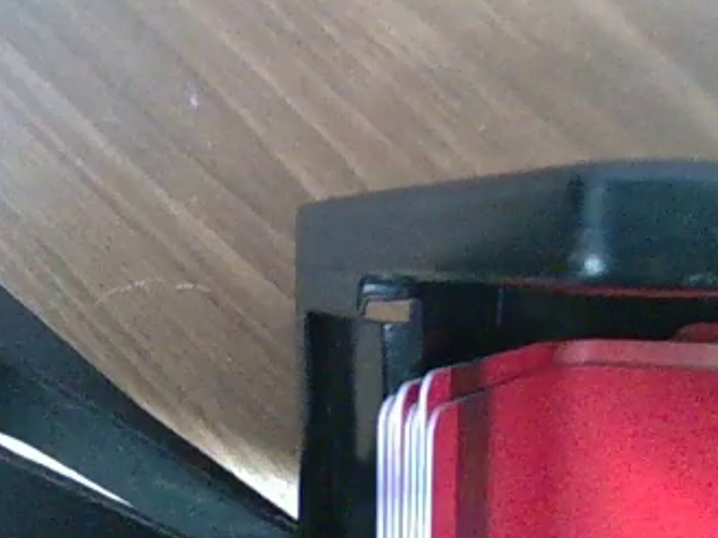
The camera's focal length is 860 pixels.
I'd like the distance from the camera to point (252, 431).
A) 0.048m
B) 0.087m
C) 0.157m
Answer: C)
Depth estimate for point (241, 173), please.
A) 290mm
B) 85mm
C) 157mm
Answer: C)
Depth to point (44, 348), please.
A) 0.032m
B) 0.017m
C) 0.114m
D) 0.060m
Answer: C)
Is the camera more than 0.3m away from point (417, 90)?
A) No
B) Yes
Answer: A)
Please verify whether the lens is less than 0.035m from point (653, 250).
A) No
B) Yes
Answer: A)
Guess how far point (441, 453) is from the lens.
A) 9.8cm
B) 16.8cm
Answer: A)
